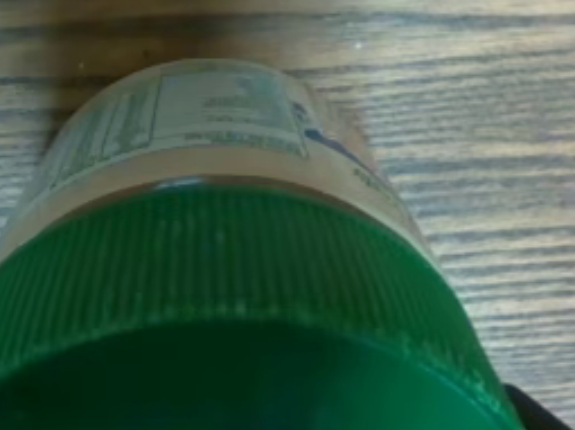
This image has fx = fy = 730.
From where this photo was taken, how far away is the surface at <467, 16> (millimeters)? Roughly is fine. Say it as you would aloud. one hundred thirty-six millimetres
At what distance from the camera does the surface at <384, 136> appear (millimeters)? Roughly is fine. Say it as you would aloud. one hundred forty-five millimetres
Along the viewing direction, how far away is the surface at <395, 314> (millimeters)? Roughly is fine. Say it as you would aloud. sixty-eight millimetres
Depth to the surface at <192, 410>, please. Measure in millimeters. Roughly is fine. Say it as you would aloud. sixty-three millimetres
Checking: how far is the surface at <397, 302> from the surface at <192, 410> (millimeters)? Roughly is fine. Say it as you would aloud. twenty-one millimetres
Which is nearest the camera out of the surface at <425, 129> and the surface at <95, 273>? the surface at <95, 273>
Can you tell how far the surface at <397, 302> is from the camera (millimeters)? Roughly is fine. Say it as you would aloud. seventy millimetres
